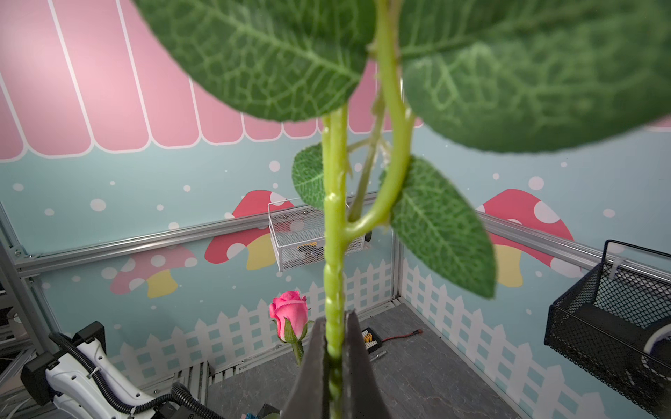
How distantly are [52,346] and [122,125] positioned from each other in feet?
1.329

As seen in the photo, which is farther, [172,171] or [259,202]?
[259,202]

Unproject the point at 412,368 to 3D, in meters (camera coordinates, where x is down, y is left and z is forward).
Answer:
(0.453, -0.244, 0.689)

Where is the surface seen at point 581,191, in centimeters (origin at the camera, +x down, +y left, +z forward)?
(-2.0, -47.6, 44.3)

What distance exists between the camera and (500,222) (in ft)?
1.840

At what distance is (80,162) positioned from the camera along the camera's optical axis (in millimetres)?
504

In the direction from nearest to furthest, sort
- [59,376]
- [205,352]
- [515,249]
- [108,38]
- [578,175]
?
[59,376], [578,175], [108,38], [515,249], [205,352]

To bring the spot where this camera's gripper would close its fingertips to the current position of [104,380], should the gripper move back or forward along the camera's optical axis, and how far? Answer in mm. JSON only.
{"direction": "forward", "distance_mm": 282}

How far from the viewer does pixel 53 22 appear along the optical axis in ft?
1.448

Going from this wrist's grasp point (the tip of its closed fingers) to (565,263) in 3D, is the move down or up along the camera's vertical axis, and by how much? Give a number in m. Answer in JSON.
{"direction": "down", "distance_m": 0.068}

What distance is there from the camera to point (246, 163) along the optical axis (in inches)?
25.41

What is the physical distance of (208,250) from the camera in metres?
0.657

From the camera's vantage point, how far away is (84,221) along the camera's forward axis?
1.742 feet

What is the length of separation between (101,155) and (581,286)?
94.2 centimetres

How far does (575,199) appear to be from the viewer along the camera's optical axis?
45.3 cm

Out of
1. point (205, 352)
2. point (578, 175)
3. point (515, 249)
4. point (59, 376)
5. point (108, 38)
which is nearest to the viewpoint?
point (59, 376)

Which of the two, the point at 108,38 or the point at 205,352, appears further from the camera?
the point at 205,352

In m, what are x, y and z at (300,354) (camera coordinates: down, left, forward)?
(0.194, 0.041, 0.321)

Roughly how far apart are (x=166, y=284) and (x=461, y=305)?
861 millimetres

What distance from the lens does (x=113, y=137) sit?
1.697 feet

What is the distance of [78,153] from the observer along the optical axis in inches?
19.68

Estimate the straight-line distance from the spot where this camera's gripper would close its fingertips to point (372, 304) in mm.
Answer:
968

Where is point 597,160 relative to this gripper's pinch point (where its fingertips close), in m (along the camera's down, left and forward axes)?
(-0.122, -0.478, 0.323)

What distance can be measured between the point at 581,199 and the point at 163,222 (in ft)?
3.003

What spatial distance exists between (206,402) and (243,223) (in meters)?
0.456

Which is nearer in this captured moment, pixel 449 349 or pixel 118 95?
pixel 118 95

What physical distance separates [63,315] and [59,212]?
240 mm
